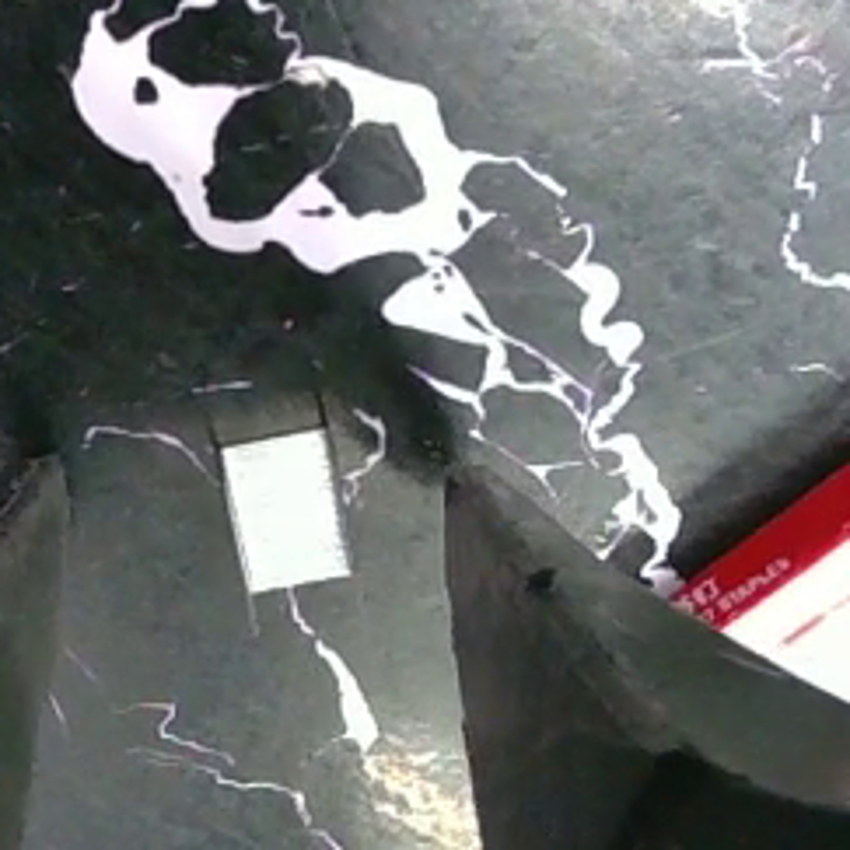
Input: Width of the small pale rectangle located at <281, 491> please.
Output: 1.2 cm
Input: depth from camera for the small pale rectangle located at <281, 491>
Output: 15.4 cm
